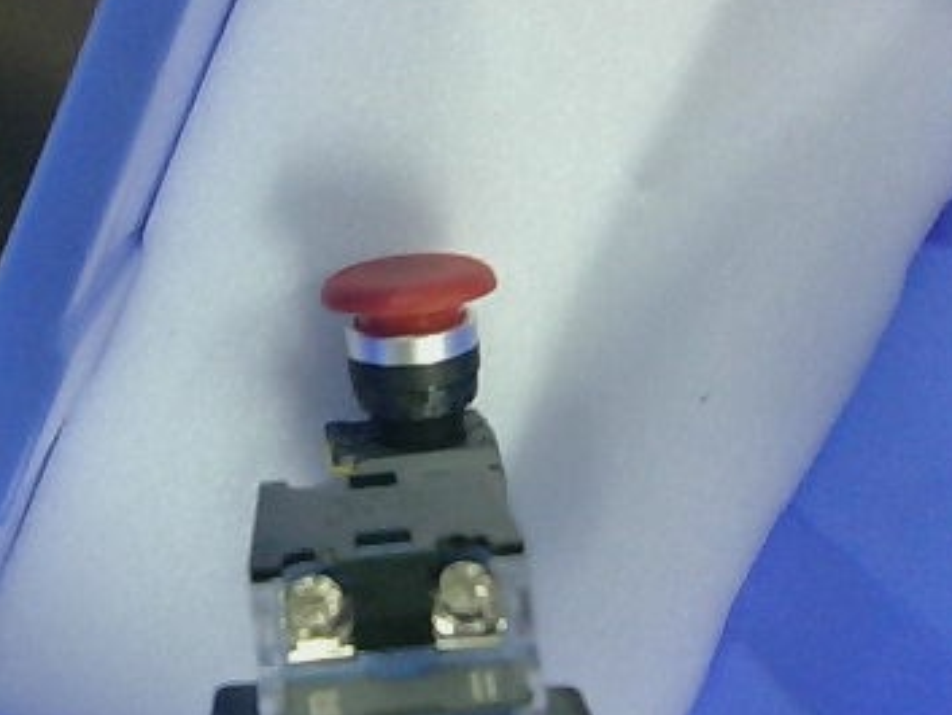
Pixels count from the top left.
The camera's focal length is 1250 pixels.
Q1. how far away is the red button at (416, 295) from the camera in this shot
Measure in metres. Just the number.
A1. 0.263

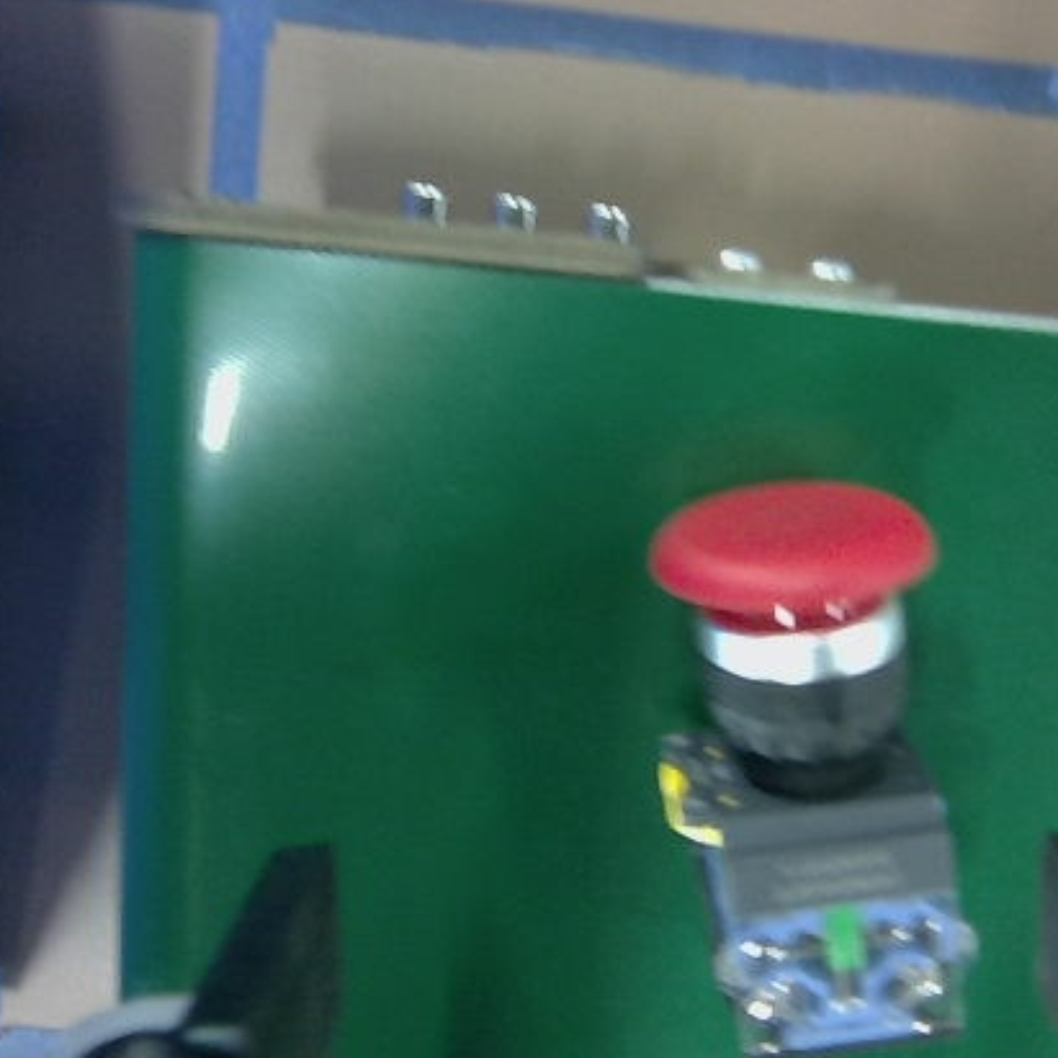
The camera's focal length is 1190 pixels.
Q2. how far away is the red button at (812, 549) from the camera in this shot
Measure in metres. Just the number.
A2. 0.181

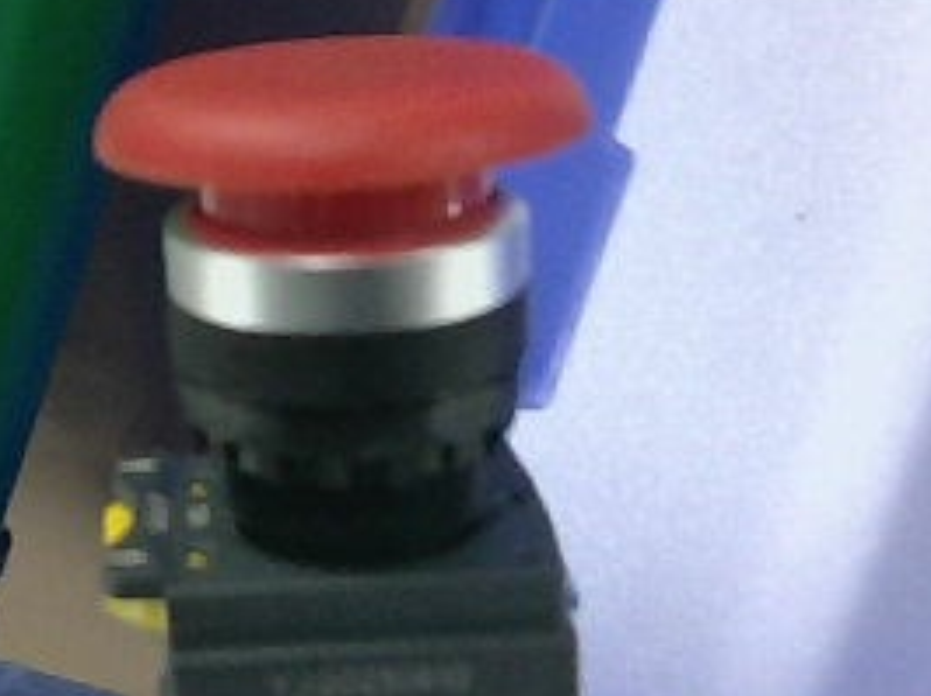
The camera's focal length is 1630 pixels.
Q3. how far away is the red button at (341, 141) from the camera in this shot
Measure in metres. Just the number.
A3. 0.121

